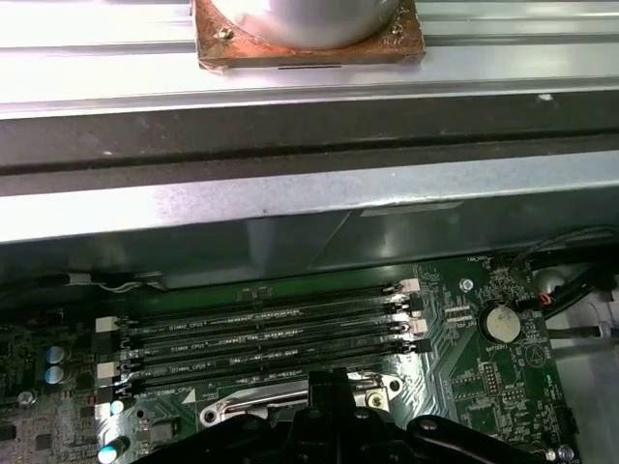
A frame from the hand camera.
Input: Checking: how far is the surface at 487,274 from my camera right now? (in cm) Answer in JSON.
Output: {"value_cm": 22.1}
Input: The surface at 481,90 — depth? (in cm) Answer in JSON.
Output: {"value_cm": 27.2}
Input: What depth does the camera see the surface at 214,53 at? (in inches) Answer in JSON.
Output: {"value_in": 9.7}
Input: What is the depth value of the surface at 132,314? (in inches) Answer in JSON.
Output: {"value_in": 7.5}
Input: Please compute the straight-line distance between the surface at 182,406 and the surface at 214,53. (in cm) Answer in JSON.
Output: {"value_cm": 20.9}
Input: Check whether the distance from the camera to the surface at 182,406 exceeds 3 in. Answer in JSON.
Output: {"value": true}
